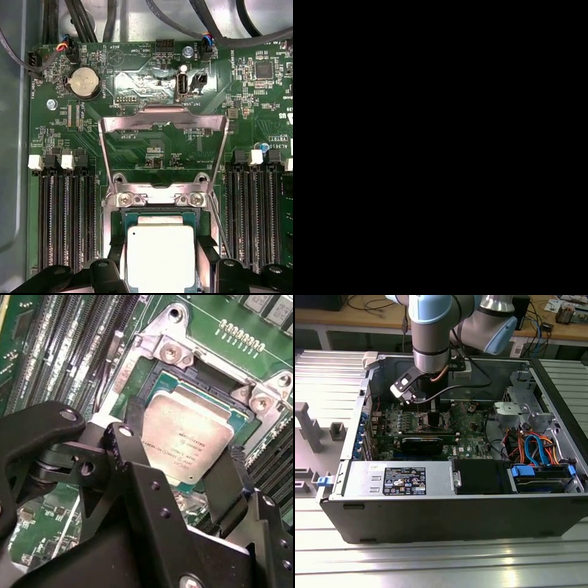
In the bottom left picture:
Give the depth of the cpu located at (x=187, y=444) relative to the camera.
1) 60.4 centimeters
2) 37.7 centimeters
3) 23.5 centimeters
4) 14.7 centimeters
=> 4
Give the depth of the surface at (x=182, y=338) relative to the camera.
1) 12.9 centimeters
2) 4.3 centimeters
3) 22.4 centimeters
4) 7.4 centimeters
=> 1
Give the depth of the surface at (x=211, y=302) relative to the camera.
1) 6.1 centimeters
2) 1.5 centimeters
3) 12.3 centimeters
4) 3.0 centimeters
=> 3
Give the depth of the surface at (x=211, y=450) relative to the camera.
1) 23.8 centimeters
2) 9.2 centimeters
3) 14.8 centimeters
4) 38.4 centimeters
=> 3
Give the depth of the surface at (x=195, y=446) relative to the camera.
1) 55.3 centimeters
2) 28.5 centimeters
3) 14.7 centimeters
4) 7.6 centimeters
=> 3
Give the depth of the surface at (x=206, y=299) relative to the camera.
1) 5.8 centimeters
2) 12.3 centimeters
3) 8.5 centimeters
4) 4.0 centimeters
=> 2
